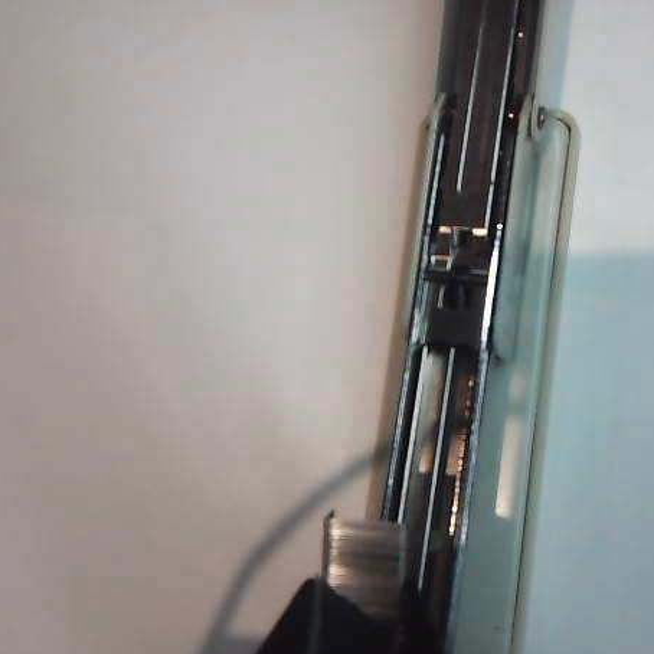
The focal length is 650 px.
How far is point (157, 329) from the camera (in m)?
0.171
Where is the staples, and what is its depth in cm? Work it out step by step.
Position in the image: (359, 558)
Edge pixels: (321, 565), (403, 572)
Span in pixels = √((403 − 321)² + (572 − 565)²) = 82 px
Actual span ≈ 1.2 cm
Depth = focal length × actual span / span in pixels = 650 × 1.2 / 82 = 9.5 cm
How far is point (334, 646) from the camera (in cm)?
9.2
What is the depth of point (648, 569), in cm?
13.7
